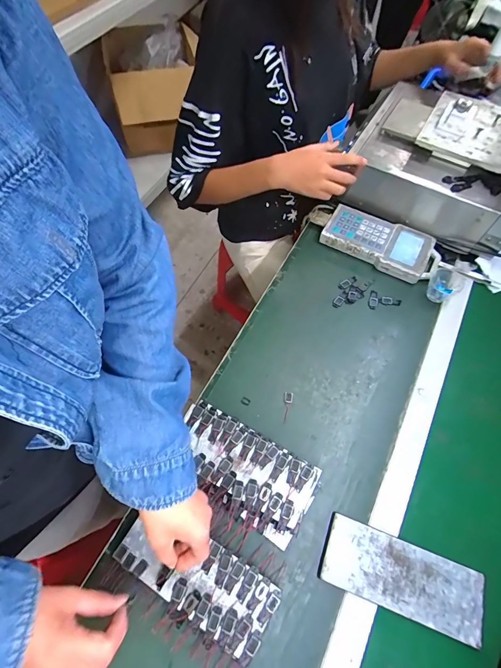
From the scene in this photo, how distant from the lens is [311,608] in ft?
1.43

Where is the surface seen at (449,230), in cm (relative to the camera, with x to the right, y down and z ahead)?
(38.2, -19.9, 65.7)

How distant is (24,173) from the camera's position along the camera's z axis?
175 mm

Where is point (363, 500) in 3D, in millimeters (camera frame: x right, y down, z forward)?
(158, 233, 479)

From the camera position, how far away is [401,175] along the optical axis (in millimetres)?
630

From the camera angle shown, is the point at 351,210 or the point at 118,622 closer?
the point at 118,622

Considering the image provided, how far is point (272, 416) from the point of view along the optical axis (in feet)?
1.76

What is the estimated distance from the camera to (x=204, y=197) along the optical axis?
29.89 inches

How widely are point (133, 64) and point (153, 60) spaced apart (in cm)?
14.2

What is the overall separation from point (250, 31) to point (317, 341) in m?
0.52

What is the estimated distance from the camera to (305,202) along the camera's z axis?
2.728 feet

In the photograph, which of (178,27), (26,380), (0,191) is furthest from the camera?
(178,27)

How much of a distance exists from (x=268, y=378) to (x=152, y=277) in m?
0.29

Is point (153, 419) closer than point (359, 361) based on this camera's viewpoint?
Yes

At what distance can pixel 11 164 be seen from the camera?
0.17 meters

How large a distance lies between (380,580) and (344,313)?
398mm

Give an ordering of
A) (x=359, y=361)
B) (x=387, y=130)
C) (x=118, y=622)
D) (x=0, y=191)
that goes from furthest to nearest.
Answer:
(x=387, y=130) → (x=359, y=361) → (x=118, y=622) → (x=0, y=191)

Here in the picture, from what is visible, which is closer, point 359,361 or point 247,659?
point 247,659

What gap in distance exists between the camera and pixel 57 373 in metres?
0.24

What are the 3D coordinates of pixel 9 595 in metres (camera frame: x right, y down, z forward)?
(-0.233, 0.253, 0.331)

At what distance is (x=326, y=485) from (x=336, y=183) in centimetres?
51.9

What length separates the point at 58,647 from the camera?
31.6 cm

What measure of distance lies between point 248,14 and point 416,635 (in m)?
0.91
